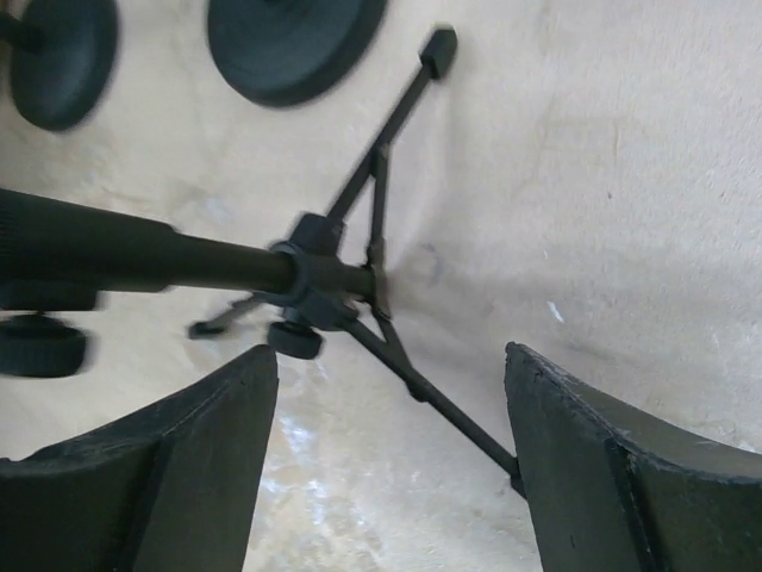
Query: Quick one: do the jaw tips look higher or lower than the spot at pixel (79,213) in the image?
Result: In the image, the jaw tips appear lower than the spot at pixel (79,213).
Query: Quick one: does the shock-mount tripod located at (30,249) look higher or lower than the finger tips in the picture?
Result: The shock-mount tripod located at (30,249) is higher in the picture.
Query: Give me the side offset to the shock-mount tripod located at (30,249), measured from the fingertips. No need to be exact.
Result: Close to 7cm left.
